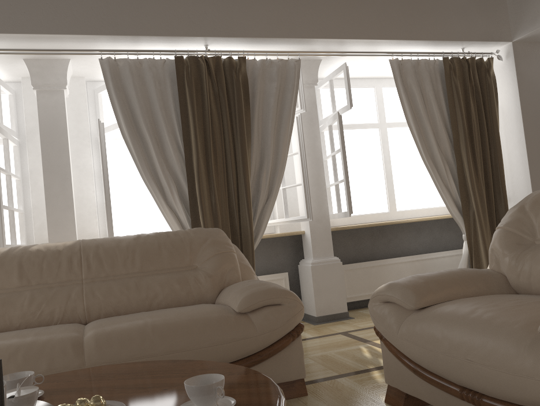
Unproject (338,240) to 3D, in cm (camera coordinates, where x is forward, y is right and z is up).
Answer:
(496, 66, -36)

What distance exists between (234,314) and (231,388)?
104cm

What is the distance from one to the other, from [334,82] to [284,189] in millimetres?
1375

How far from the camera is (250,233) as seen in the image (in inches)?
150

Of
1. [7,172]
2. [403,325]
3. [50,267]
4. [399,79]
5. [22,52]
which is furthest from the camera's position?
[399,79]

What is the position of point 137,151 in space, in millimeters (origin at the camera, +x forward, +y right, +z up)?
(3718, -964, 377)

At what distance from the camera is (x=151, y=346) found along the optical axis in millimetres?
2299

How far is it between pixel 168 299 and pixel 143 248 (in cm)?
35

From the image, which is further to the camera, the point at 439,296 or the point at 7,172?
the point at 7,172

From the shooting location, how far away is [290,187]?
177 inches

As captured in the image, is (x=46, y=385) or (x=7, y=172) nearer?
(x=46, y=385)

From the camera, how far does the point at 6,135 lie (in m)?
3.86

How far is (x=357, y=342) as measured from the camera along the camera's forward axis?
357 cm

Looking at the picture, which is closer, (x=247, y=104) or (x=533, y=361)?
(x=533, y=361)

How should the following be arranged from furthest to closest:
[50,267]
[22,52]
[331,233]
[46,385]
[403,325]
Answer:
1. [331,233]
2. [22,52]
3. [50,267]
4. [403,325]
5. [46,385]

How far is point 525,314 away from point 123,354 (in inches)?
63.7

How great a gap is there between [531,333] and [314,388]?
4.42 feet

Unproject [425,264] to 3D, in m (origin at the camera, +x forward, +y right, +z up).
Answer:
(5.12, 1.54, -0.61)

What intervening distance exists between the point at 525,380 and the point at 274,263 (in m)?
3.32

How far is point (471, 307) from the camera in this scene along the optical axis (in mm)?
1882

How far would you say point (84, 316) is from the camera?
8.92 feet

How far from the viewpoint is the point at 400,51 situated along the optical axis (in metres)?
4.60

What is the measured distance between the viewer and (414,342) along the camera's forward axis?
2.01 meters
